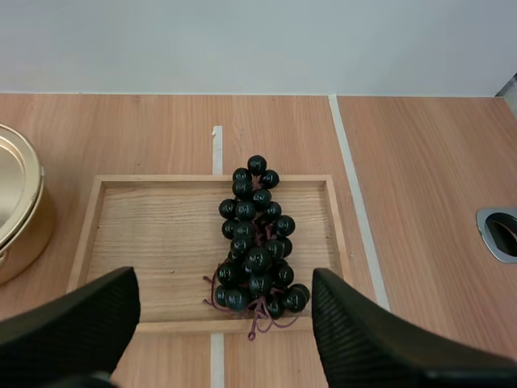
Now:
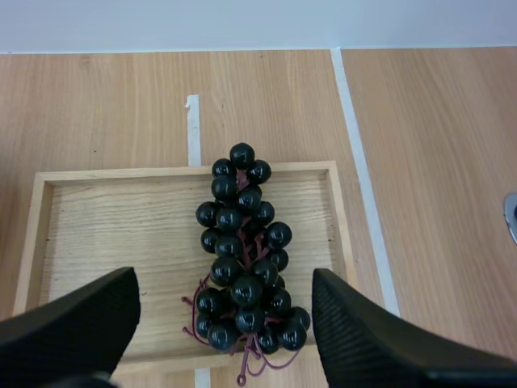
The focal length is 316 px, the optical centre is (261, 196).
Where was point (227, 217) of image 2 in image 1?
[244, 208]
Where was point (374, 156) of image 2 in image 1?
[364, 175]
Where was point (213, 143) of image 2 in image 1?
[233, 161]
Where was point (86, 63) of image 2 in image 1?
[136, 101]
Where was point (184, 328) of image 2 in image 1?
[204, 300]
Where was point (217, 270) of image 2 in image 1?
[235, 244]
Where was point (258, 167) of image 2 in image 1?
[268, 175]
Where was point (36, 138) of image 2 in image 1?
[94, 153]
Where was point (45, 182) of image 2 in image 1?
[102, 182]
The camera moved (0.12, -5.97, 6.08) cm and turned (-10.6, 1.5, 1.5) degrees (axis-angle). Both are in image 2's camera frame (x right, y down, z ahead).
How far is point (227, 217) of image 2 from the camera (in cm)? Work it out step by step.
Same point in image 1: (244, 208)
Lens distortion: small
With the camera's turn undone = (244, 208) rotated by (10.6, -1.5, -1.5) degrees = (235, 150)
Parallax in y = 150 - 217 = -67 px
Pixels from centre = 150 - 196 = -46 px
Depth = (focal length · move down - pixels from centre · move ahead) / parallax = (316 · (-5.97) - (-46) · 6.08) / (-67) = (-1886.52 - (-279.68)) / (-67) = -1606.84 / (-67) = 24.0 cm
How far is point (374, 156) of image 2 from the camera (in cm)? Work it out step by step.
Same point in image 1: (364, 175)
Lens distortion: small
With the camera's turn undone = (364, 175) rotated by (10.6, -1.5, -1.5) degrees = (357, 113)
Parallax in y = 113 - 156 = -43 px
Pixels from centre = 113 - 196 = -83 px
Depth = (focal length · move down - pixels from centre · move ahead) / parallax = (316 · (-5.97) - (-83) · 6.08) / (-43) = (-1886.52 - (-504.64)) / (-43) = -1381.88 / (-43) = 32.1 cm
